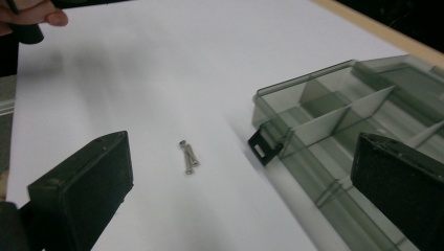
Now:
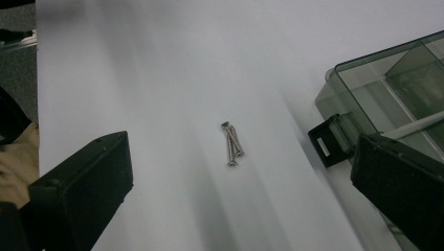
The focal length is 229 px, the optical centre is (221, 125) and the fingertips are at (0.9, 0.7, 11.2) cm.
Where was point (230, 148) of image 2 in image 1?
[187, 160]
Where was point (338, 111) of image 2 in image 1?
[264, 120]
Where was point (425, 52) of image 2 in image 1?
[320, 85]
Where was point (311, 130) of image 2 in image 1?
[249, 139]
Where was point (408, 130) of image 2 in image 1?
[314, 129]
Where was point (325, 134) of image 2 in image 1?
[259, 140]
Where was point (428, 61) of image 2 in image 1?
[326, 92]
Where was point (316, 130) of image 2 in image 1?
[253, 138]
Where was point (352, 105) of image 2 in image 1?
[272, 114]
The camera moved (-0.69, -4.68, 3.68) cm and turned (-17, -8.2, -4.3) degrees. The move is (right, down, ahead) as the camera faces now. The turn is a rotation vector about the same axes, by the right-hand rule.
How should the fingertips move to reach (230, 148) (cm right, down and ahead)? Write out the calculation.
Match in image 1: (187, 160)
Lens distortion: small
With the camera's turn undone = (187, 160) rotated by (17, 8.2, 4.3) degrees = (220, 90)
Parallax in y = 90 - 148 = -58 px
Pixels from centre = 90 - 125 = -35 px
Depth = (focal length * move down - pixels from centre * move ahead) / parallax = (229 * (-4.68) - (-35) * 3.68) / (-58) = (-1071.72 - (-128.8)) / (-58) = -942.92 / (-58) = 16.3 cm
Right of the camera = (x - centre x) * depth / focal length = (230 - 221) * 16.3 / 229 = 0.6 cm
Down from the camera = (y - centre y) * depth / focal length = (148 - 125) * 16.3 / 229 = 1.6 cm
From the fingertips = (right, down, depth) - fingertips = (0.6, 1.6, 16.3) - (0.9, 0.7, 11.2) = (-0.3, 0.9, 5.1) cm
Is that point where the fingertips would close? no
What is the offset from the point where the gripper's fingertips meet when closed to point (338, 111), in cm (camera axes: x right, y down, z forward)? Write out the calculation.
Match in image 1: (264, 120)
Lens distortion: small
With the camera's turn undone = (264, 120) rotated by (17, 8.2, 4.3) degrees = (306, 53)
Parallax in y = 53 - 111 = -58 px
Pixels from centre = 53 - 125 = -72 px
Depth = (focal length * move down - pixels from centre * move ahead) / parallax = (229 * (-4.68) - (-72) * 3.68) / (-58) = (-1071.72 - (-264.96)) / (-58) = -806.76 / (-58) = 13.9 cm
Right of the camera = (x - centre x) * depth / focal length = (338 - 221) * 13.9 / 229 = 7.1 cm
Down from the camera = (y - centre y) * depth / focal length = (111 - 125) * 13.9 / 229 = -0.8 cm
From the fingertips = (right, down, depth) - fingertips = (7.1, -0.8, 13.9) - (0.9, 0.7, 11.2) = (6.2, -1.5, 2.7) cm
Is that point where the fingertips would close? no
